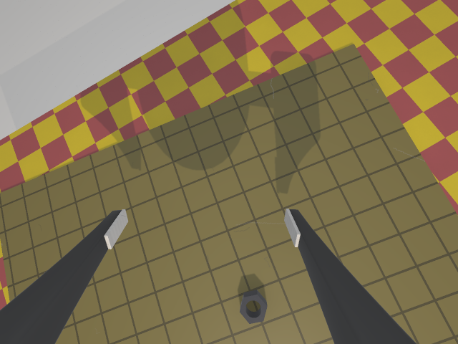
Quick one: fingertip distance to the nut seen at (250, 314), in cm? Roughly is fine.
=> Approx. 7 cm.
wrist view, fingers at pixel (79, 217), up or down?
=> Down.
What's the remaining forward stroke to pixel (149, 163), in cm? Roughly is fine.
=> Approx. 5 cm.
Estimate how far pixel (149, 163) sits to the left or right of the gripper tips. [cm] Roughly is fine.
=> 5 cm left.
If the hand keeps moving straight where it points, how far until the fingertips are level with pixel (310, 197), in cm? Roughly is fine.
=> Approx. 2 cm.
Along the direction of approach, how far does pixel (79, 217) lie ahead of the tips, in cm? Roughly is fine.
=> Approx. 3 cm.
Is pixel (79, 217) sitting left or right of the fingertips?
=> Left.
